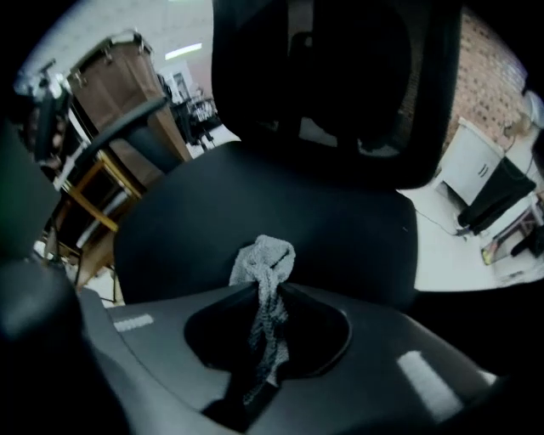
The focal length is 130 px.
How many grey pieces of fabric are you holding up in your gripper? There is one grey piece of fabric at my gripper.
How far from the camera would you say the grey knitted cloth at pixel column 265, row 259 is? Around 11.0 cm
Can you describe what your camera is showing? A bunched grey cloth hangs at my gripper in front of a black office chair, with other furniture and clutter in the room behind.
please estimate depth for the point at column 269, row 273 Around 10.0 cm
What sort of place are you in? I'm in a cluttered indoor room with a pale floor and a brick wall on one side.
